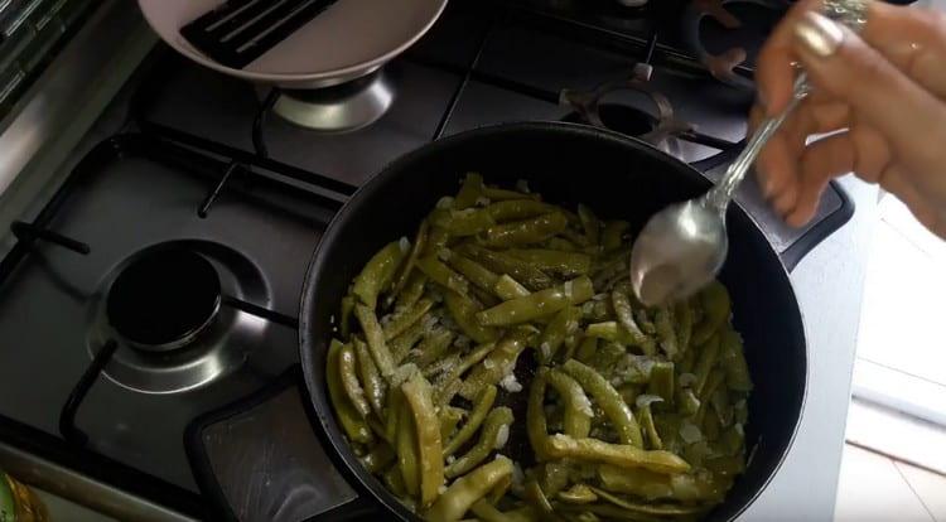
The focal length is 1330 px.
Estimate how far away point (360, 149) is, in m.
0.829
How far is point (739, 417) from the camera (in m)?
0.754
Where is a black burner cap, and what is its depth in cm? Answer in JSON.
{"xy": [164, 298], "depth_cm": 73.2}
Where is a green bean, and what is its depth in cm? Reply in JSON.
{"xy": [614, 454], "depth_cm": 71.2}
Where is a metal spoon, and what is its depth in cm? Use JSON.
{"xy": [696, 228], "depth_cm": 70.8}
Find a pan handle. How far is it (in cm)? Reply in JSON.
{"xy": [773, 222], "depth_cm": 75.7}
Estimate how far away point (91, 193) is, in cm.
80.7
